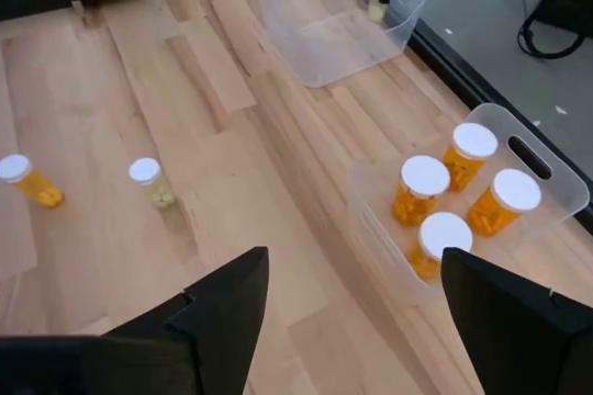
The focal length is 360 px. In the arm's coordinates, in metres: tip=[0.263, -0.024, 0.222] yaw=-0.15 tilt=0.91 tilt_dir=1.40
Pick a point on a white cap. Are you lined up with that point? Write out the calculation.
White cap: pixel (517, 190)
Spot straight below the gripper: (329, 365)
Offset right in the picture ~ 0.175 m
Offset up in the picture ~ 0.143 m
Picture right, in the arm's axes = (cos(yaw), sin(yaw)) = (cos(-0.15), sin(-0.15)) = (0.989, -0.149)
Picture up, in the arm's axes = (-sin(yaw), cos(yaw)) = (0.149, 0.989)
Move = offset right * picture right + offset up * picture up = 0.175 * (0.989, -0.149) + 0.143 * (0.149, 0.989) = (0.194, 0.115) m
New position = tip + move = (0.263, -0.024) + (0.194, 0.115) = (0.457, 0.091) m
Length of the move = sqrt(0.194**2 + 0.115**2) = 0.226 m
Lined up (within 0.02 m)? 0.226 >= 0.02, so no
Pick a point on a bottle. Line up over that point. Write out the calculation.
Bottle: pixel (14, 170)
Spot straight below the gripper: (329, 365)
Offset right in the picture ~ -0.288 m
Offset up in the picture ~ 0.149 m
Picture right, in the arm's axes = (cos(yaw), sin(yaw)) = (cos(-0.15), sin(-0.15)) = (0.989, -0.149)
Picture up, in the arm's axes = (-sin(yaw), cos(yaw)) = (0.149, 0.989)
Move = offset right * picture right + offset up * picture up = -0.288 * (0.989, -0.149) + 0.149 * (0.149, 0.989) = (-0.263, 0.190) m
New position = tip + move = (0.263, -0.024) + (-0.263, 0.190) = (0.000, 0.166) m
Length of the move = sqrt((-0.263)**2 + 0.190**2) = 0.324 m
Lined up already (within 0.02 m)? 0.324 >= 0.02, so no
